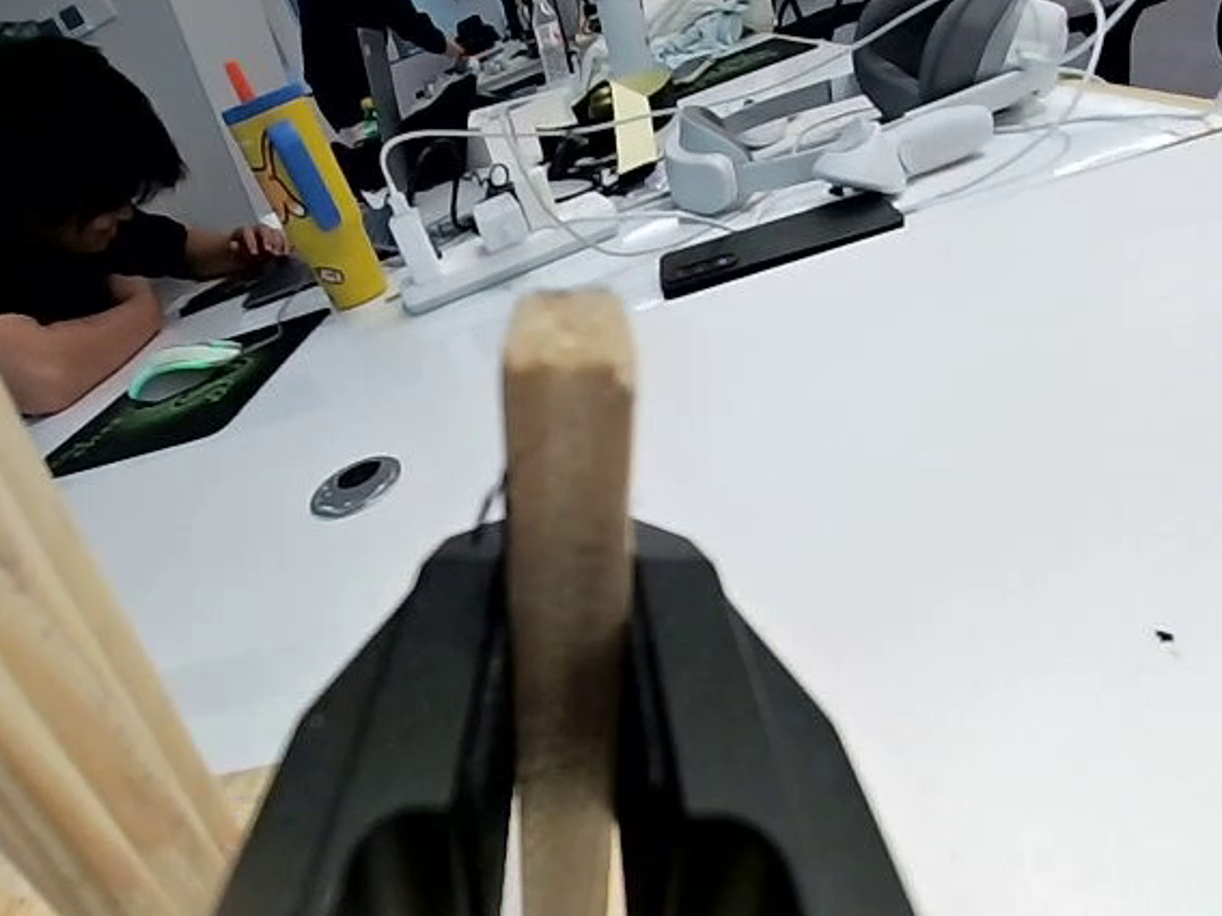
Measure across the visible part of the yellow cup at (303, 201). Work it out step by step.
True size ≈ 7.8 cm
Endpoints: (278, 214), (346, 180)
Size in pixels = √((346 − 278)² + (214 − 180)²) = 76 px
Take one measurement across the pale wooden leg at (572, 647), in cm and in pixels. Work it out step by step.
True size ≈ 1.2 cm
Endpoints: (514, 647), (621, 647)
Size in pixels = 621 − 514 = 107 px
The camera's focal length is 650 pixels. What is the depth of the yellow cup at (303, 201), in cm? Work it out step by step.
Distance = focal length × true size / size in pixels = 650 × 7.8 / 76 = 66.7 cm
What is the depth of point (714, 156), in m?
0.54
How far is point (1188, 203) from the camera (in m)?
0.33
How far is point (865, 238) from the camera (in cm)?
42.4
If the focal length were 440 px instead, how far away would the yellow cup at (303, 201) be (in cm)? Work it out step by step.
Distance = focal length × true size / size in pixels = 440 × 7.8 / 76 = 45.2 cm
